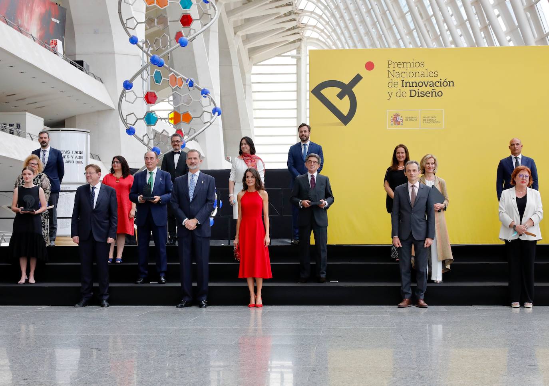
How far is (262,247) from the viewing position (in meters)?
7.55

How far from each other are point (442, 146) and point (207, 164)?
20.6 metres

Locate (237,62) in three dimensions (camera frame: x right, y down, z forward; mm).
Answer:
(-2428, -8665, 41281)

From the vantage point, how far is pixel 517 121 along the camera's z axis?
9.62 meters

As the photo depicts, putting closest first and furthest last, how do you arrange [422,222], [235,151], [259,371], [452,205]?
1. [259,371]
2. [422,222]
3. [452,205]
4. [235,151]

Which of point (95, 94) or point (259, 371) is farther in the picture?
point (95, 94)

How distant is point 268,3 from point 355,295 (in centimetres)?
4023

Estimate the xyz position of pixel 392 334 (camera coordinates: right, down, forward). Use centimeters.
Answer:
(106, 127, 557)

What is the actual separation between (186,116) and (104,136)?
9.37m

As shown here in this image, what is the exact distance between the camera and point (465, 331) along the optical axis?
5684 millimetres

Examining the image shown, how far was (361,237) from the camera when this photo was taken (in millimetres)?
9641

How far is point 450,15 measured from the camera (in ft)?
68.8

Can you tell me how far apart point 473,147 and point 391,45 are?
22.4 metres

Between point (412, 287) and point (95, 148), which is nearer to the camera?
point (412, 287)

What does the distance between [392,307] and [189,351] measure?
3405 millimetres

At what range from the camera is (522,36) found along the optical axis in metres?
16.6

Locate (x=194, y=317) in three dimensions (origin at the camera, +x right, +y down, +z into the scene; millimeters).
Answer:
(-864, 1346, 6699)

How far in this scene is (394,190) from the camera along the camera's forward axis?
26.3 feet

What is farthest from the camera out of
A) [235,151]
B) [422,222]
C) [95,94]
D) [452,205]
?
[235,151]

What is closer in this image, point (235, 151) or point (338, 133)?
point (338, 133)

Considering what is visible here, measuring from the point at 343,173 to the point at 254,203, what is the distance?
8.21 feet

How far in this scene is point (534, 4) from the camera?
614 inches

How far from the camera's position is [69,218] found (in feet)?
39.1
